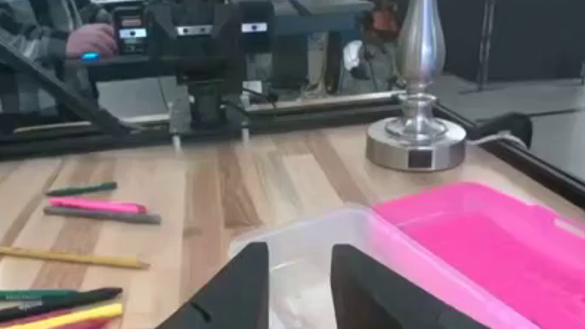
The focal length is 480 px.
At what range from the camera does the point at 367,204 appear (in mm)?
531

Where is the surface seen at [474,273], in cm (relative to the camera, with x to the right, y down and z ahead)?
(14.9, 9.0, 40.2)

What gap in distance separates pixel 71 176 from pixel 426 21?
498 millimetres

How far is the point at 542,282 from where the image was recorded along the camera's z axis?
1.269ft

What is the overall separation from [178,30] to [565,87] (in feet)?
14.577

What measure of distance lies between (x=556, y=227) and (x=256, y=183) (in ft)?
1.048

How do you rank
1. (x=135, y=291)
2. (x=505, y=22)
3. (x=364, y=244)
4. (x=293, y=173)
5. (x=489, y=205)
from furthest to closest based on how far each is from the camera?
(x=505, y=22)
(x=293, y=173)
(x=489, y=205)
(x=364, y=244)
(x=135, y=291)

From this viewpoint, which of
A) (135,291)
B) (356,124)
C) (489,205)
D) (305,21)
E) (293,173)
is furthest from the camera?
(305,21)

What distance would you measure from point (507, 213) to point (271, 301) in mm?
240

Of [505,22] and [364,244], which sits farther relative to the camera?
[505,22]

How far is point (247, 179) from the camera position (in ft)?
1.976

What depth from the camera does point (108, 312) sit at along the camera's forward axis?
360 mm

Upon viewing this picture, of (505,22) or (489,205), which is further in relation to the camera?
(505,22)

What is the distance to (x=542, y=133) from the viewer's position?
327.0 centimetres

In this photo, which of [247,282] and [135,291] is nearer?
[247,282]

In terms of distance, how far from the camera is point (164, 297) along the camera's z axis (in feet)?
1.268

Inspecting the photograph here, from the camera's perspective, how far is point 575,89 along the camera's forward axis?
4179 millimetres

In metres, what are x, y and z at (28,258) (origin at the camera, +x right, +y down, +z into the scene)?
(-0.258, 0.093, 0.447)

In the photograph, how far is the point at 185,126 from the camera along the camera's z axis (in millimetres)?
752

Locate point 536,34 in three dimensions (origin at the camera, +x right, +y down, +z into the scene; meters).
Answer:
(1.951, -1.039, 4.017)

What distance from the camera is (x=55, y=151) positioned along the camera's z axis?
2.349ft

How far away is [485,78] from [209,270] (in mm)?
4157

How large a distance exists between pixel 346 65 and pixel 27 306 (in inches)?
58.23
